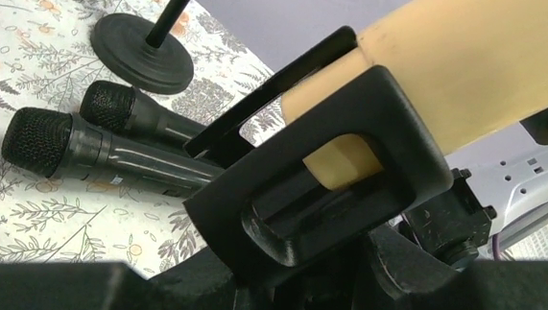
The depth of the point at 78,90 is 388 mm.
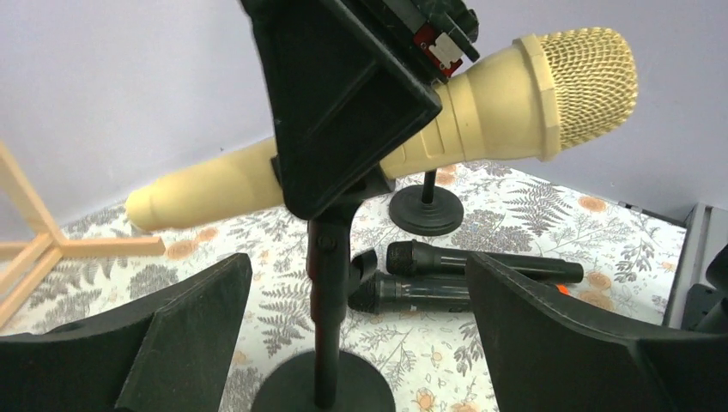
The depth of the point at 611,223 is 543 mm.
